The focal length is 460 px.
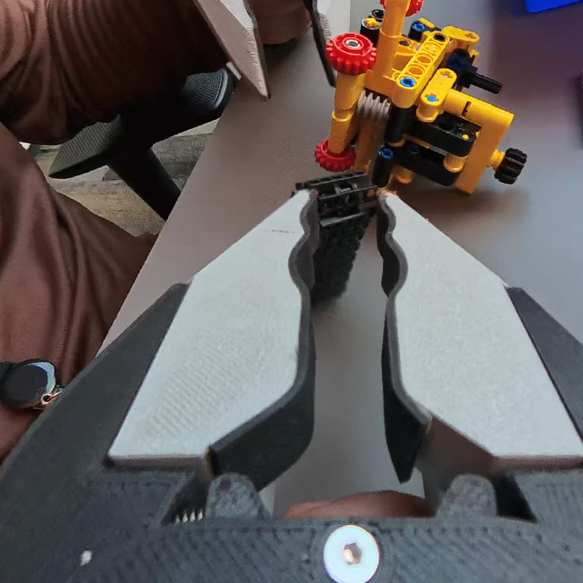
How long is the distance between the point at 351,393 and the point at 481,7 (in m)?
0.21

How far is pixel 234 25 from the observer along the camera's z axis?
0.17m

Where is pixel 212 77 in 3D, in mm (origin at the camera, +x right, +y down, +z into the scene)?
(-79, -222, 459)

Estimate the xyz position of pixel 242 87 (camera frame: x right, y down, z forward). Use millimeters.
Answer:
(-32, -142, 306)

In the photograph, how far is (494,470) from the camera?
0.207 feet

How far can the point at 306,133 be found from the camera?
9.88 inches

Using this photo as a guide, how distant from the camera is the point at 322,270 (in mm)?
168

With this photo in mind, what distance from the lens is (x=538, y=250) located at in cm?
15.6

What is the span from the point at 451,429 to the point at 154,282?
0.22 m

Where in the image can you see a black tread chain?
[338,243]

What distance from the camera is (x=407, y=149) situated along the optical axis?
0.540 feet

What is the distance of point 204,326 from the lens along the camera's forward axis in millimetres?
89

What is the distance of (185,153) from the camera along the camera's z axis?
172.9 centimetres
